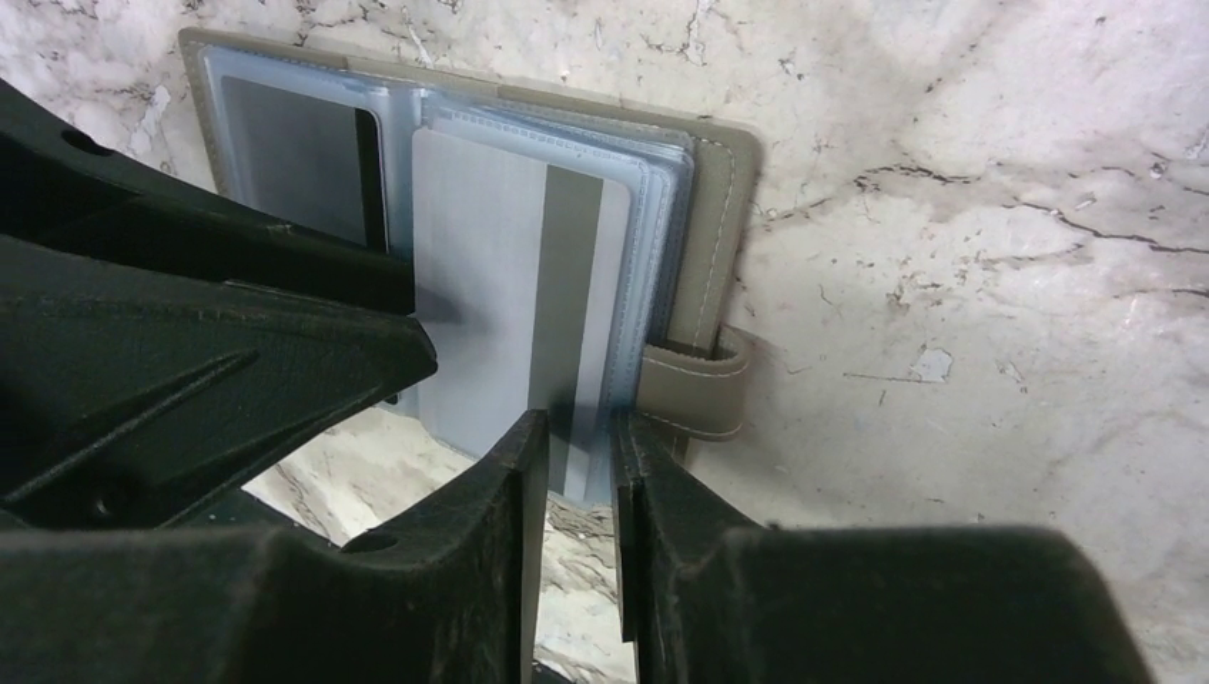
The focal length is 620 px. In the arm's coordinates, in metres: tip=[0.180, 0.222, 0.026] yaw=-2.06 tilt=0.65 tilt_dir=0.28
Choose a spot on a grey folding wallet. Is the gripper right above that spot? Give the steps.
Grey folding wallet: pixel (556, 203)
Going straight down, the gripper lands at: (580, 422)
Error right in the image ~ -0.003 m
Error up in the image ~ 0.053 m
Image right, in the arm's axes = (cos(yaw), sin(yaw)) = (cos(-2.06), sin(-2.06)) = (-0.470, -0.883)
Image up, in the arm's axes = (-sin(yaw), cos(yaw)) = (0.883, -0.470)
Move = error right * image right + error up * image up = -0.003 * (-0.470, -0.883) + 0.053 * (0.883, -0.470) = (0.048, -0.022) m
Goal = tip + move = (0.180, 0.222) + (0.048, -0.022) = (0.228, 0.200) m
Distance to move = sqrt(0.048**2 + (-0.022)**2) = 0.053 m
Lined up (within 0.02 m)? 0.053 >= 0.02, so no
